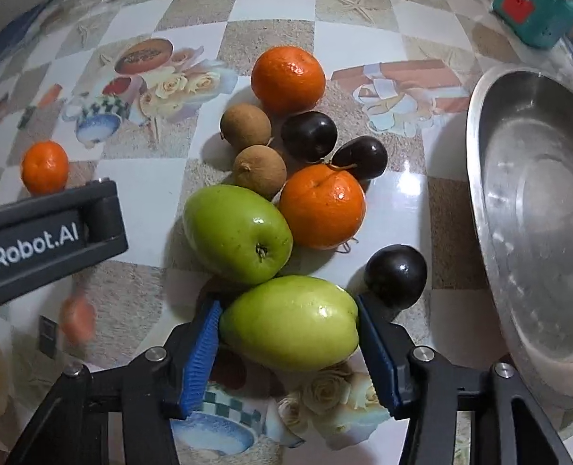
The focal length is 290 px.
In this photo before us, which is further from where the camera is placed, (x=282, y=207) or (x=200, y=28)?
(x=200, y=28)

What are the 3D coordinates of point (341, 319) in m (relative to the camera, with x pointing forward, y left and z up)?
(0.099, -0.019, -0.031)

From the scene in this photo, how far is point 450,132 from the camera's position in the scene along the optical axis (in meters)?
0.15

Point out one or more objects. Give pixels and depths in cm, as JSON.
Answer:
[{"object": "steel bowl", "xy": [524, 127], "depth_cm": 15.0}, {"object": "green apple", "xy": [238, 234], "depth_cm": 10.1}, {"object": "pale green fruit", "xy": [290, 323], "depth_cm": 9.6}, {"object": "single dark plum", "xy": [396, 276], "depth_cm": 11.3}]

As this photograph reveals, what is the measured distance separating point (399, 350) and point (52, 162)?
8.06 inches

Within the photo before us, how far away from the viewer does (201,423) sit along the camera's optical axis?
11.7 cm

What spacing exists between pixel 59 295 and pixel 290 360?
14.6 centimetres

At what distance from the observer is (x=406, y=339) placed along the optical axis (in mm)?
84

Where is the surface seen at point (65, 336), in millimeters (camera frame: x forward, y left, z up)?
(128, 132, -63)

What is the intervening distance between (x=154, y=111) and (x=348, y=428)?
214mm

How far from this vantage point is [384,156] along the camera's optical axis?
125 mm

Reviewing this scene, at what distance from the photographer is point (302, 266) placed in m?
0.14

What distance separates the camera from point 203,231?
0.10 meters

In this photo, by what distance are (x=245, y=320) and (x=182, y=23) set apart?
0.23m

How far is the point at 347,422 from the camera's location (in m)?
0.12

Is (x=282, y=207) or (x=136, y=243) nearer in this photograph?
(x=282, y=207)

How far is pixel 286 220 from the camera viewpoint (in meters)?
0.12

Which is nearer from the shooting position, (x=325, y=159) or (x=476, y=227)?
(x=476, y=227)
